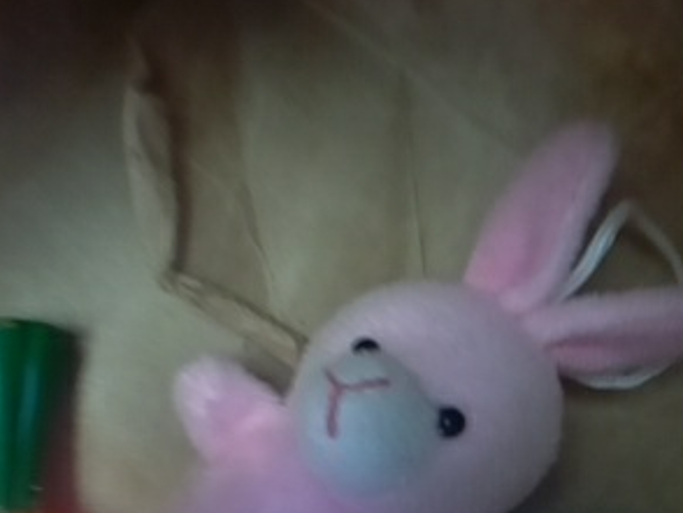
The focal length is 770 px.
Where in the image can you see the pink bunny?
[368, 474]

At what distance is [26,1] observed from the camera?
12.3 centimetres

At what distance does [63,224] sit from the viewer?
0.414 ft

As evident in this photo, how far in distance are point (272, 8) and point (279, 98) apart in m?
0.01

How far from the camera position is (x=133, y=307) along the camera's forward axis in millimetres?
126

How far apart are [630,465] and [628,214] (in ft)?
0.14

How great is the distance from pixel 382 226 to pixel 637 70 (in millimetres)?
46

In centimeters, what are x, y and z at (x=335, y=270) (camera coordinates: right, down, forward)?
(-0.1, 0.2, 12.7)

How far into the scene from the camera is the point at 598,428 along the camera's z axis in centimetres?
13.2

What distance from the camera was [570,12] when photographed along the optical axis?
125 mm

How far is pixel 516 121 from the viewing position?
134 millimetres

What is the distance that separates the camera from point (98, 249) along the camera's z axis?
127mm

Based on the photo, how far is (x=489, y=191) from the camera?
13.5cm

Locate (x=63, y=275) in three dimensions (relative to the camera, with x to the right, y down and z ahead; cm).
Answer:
(-4.6, 0.3, 12.5)

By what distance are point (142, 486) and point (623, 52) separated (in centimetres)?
10.3
